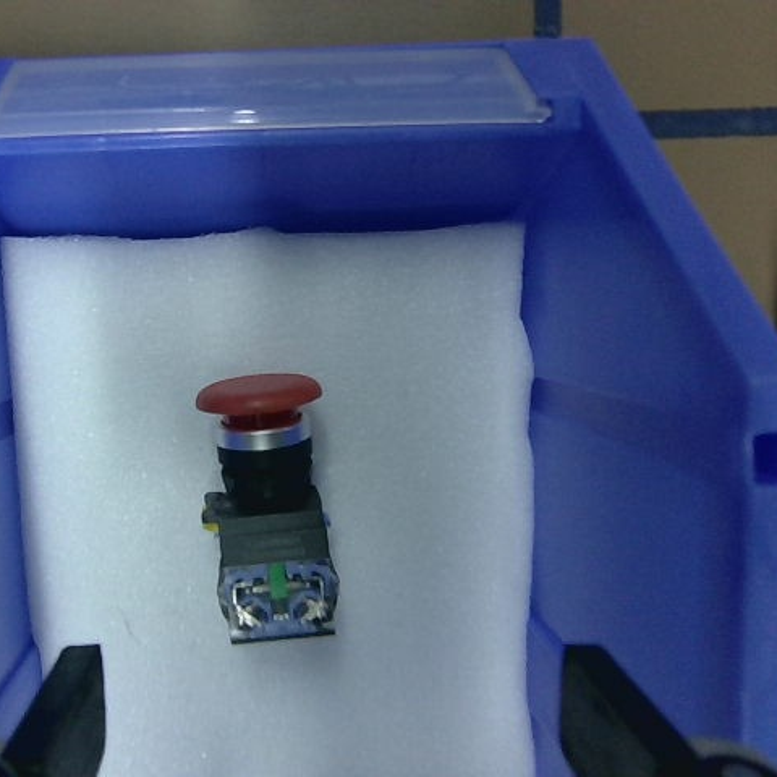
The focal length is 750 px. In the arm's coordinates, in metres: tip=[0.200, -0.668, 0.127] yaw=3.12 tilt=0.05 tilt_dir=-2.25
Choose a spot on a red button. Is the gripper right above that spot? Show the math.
Red button: at (264, 502)
Spot straight below the gripper: (315, 562)
Offset right in the image: about -0.015 m
Offset up in the image: about 0.019 m
Image right, in the arm's axes = (cos(yaw), sin(yaw)) = (cos(3.12), sin(3.12)) = (-1.000, 0.022)
Image up, in the arm's axes = (-sin(yaw), cos(yaw)) = (-0.022, -1.000)
Move = offset right * image right + offset up * image up = -0.015 * (-1.000, 0.022) + 0.019 * (-0.022, -1.000) = (0.015, -0.019) m
Goal = tip + move = (0.200, -0.668) + (0.015, -0.019) = (0.215, -0.687) m
Distance to move = sqrt(0.015^2 + (-0.019)^2) = 0.024 m
Lined up (within 0.02 m)? 0.024 >= 0.02, so no
